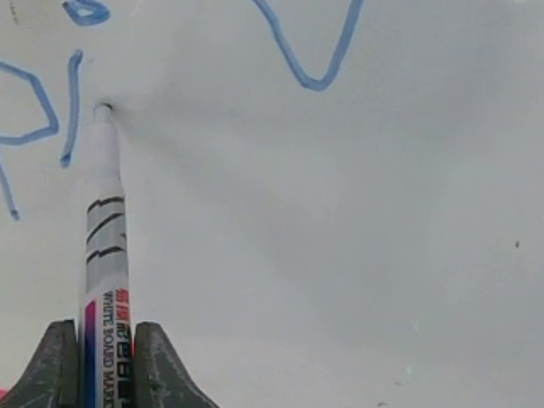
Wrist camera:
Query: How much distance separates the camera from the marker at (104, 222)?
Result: 150 mm
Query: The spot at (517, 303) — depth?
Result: 248 mm
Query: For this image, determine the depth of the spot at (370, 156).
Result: 202 mm
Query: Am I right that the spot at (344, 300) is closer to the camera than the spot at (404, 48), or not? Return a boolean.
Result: false
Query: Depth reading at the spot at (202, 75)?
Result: 182 mm
